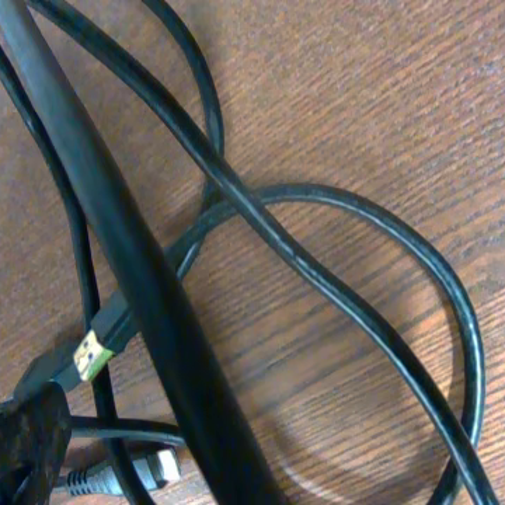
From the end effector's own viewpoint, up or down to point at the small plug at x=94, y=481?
down
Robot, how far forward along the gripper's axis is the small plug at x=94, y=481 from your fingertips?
4.4 centimetres
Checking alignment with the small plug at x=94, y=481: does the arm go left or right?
left
